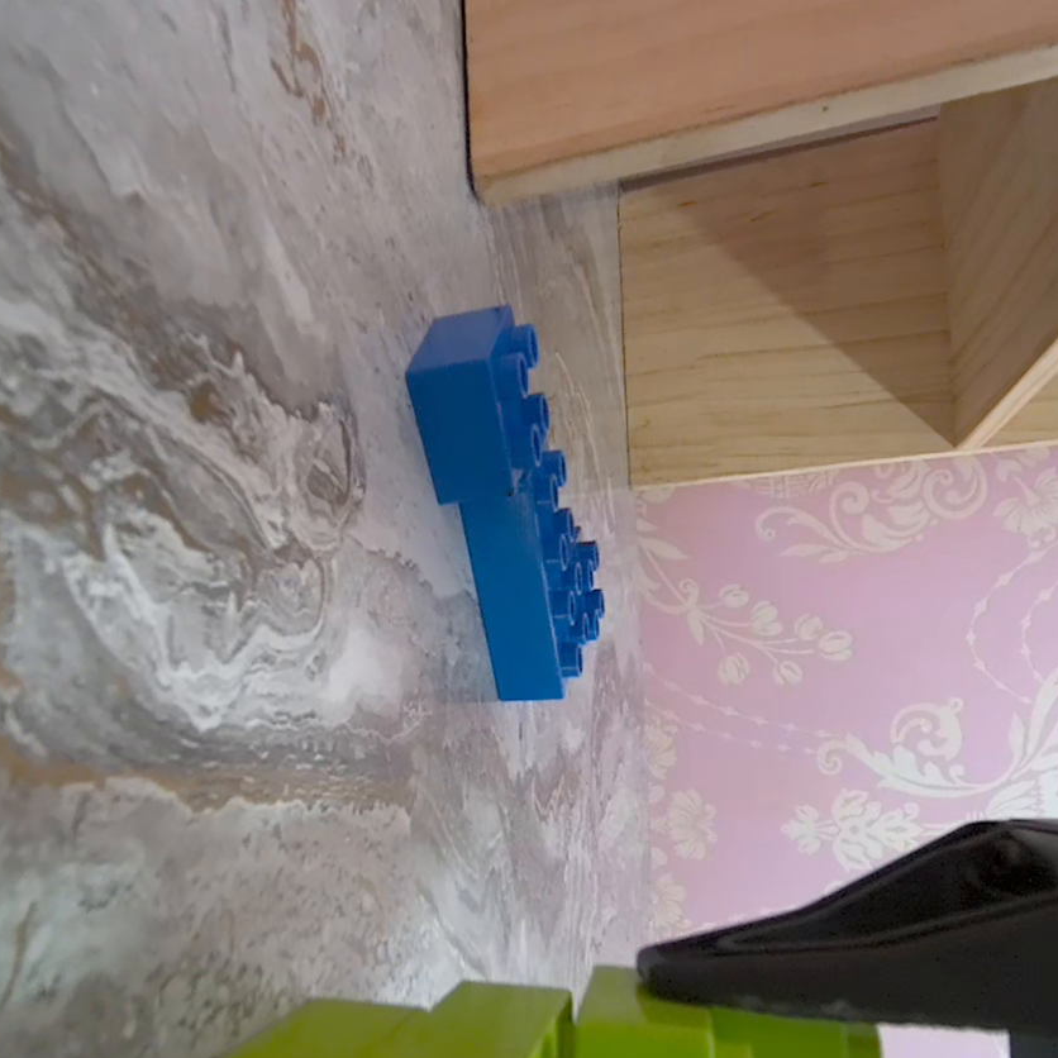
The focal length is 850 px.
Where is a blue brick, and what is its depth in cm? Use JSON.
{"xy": [496, 470], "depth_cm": 19.7}
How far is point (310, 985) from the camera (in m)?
0.136
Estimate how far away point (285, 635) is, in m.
0.133
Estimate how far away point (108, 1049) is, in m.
0.092
